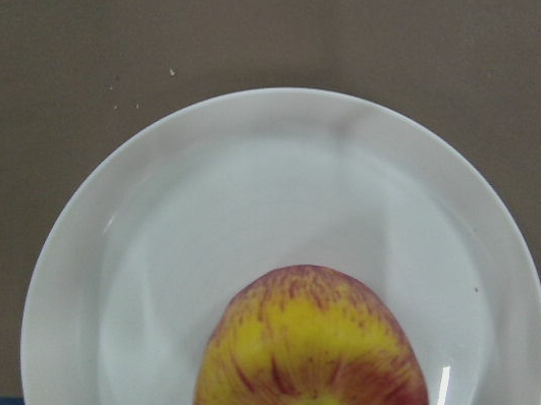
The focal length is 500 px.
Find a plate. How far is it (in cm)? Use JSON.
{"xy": [270, 175], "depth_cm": 17.9}
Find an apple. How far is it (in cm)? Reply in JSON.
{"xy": [312, 347], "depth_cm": 12.6}
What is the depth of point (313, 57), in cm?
19.2
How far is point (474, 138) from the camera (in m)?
0.19
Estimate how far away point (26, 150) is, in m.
0.19
